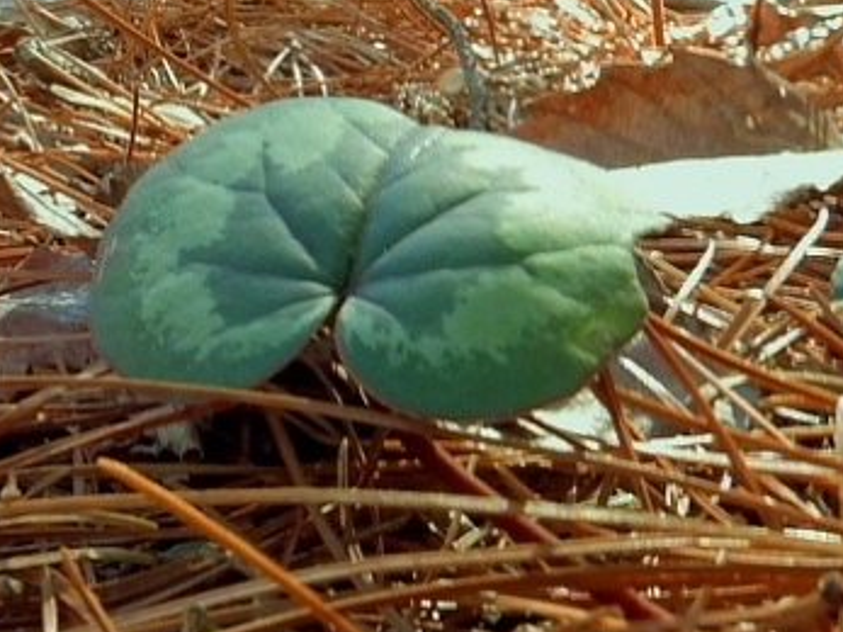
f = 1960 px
The overall length of the heart-shaped leaf located at column 370, row 261 works out to 4.3 centimetres.
In camera coordinates, the heart-shaped leaf located at column 370, row 261 has a depth of 16.0 centimetres.
